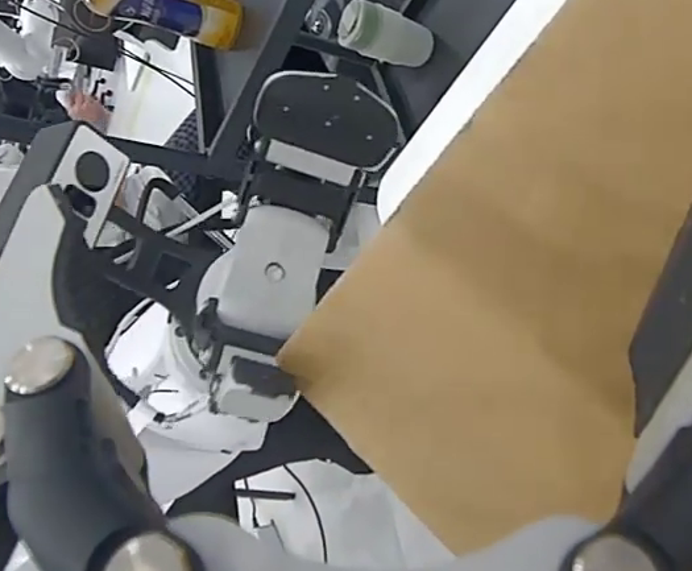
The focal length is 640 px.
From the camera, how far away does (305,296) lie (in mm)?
290

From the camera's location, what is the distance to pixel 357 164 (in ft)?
0.901

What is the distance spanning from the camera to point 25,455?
0.081 m

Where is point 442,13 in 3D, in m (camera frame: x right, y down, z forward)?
(0.136, -0.380, 0.877)

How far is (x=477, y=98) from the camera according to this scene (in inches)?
19.30

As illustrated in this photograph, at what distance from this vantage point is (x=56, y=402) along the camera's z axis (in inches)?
3.32

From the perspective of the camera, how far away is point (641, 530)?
6.6 centimetres

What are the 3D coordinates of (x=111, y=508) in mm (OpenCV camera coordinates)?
(-24, 23, 77)

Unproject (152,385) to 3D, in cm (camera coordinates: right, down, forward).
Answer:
(-11.1, 5.8, 40.9)

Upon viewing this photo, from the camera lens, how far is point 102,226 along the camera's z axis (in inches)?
11.76

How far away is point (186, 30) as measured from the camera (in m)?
0.707

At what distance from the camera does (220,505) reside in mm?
929
